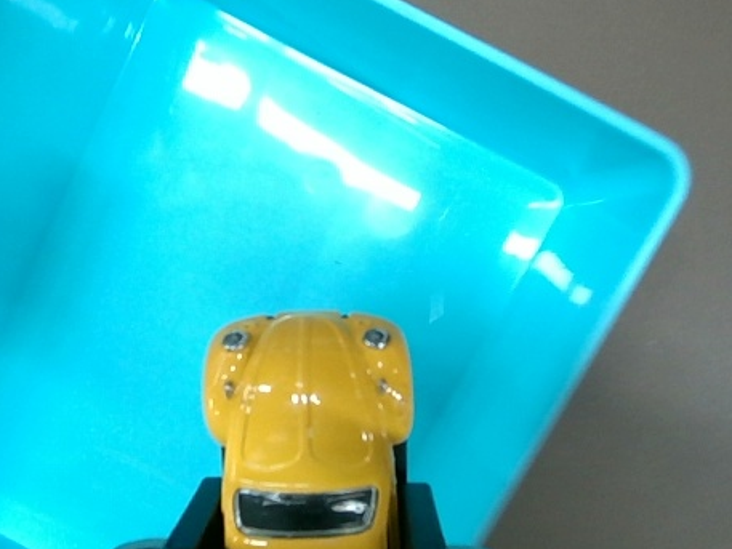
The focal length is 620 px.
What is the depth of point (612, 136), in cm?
20.8
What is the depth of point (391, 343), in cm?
14.1
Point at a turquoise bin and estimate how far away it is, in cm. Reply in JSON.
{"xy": [180, 128], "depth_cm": 30.4}
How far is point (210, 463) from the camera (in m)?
0.326
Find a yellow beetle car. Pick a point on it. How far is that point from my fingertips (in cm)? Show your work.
Where the fingertips would meet: pixel (315, 537), depth: about 16.4 cm
Yellow beetle car: pixel (308, 391), depth: about 13.1 cm
Ahead = object depth - fingertip depth = 13.1 - 16.4 = -3.3 cm
Right of the fingertips: about 0.1 cm
Down from the fingertips: about -4.4 cm
Straight-line distance = sqrt(ahead^2 + right^2 + down^2) = sqrt((-3.3)^2 + 0.1^2 + (-4.4)^2) = 5.5 cm
